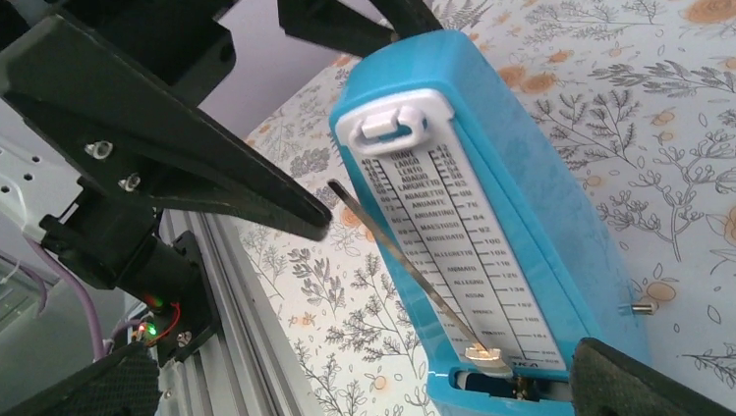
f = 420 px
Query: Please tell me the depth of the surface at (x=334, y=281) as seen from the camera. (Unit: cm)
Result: Depth: 36.4 centimetres.
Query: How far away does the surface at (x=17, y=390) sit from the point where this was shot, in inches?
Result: About 20.5 inches from the camera.
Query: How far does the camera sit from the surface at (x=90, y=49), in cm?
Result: It's 8.9 centimetres away.
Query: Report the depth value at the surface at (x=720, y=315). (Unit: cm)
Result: The surface at (x=720, y=315) sits about 21.0 centimetres away.
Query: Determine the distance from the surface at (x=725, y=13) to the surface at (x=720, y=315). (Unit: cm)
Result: About 26.3 centimetres, straight-line.
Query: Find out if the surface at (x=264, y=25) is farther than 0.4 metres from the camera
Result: yes
